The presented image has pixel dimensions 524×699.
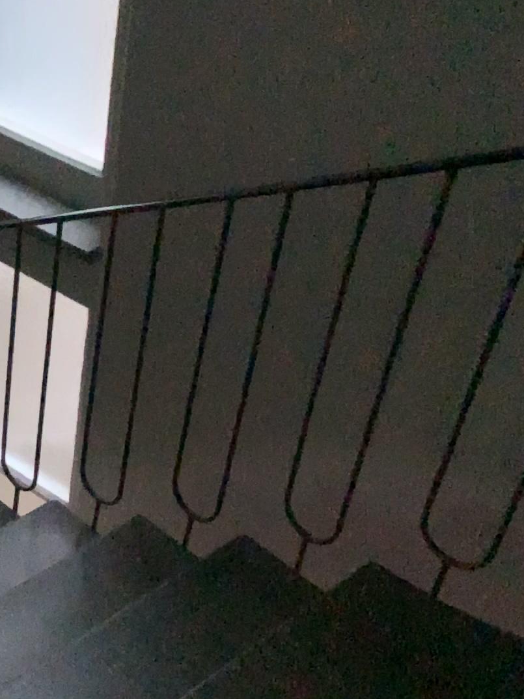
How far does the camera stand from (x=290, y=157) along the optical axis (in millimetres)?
2352

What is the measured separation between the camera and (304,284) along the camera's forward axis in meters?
2.37

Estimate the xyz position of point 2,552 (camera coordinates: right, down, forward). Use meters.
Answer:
(-0.64, 0.51, 2.53)

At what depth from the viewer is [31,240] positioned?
309 centimetres

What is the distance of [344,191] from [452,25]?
1.28 ft

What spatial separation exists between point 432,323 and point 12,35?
159 centimetres

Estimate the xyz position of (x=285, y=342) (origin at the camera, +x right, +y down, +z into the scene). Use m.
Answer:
(0.05, -0.01, 2.42)

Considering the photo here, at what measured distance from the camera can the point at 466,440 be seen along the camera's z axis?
7.76 ft

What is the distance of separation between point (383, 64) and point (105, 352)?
114cm

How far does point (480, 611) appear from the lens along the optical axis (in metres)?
2.46

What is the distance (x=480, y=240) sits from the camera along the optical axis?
7.06 feet

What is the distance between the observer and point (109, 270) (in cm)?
275

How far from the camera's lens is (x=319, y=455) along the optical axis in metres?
2.49

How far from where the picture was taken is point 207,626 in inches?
78.4

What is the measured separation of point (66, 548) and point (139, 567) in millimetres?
276

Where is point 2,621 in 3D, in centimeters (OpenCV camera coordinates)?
(-55, 58, 216)
